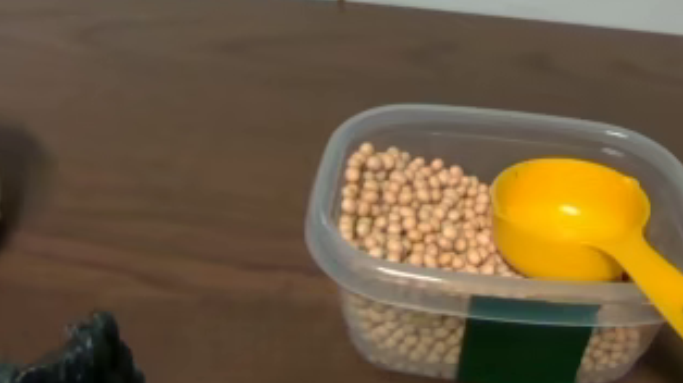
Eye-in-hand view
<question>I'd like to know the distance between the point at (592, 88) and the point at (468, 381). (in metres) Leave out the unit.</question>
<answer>0.290</answer>
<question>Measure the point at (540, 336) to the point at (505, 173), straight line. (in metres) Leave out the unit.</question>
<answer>0.073</answer>
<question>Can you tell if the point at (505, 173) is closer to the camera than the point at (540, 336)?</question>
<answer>no</answer>
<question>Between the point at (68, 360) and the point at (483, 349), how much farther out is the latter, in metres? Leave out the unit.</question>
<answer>0.175</answer>
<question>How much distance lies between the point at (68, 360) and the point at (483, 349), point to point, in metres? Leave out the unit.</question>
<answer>0.199</answer>
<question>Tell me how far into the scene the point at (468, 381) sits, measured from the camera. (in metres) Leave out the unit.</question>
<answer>0.290</answer>
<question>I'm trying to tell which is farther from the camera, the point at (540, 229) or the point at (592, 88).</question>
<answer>point at (592, 88)</answer>
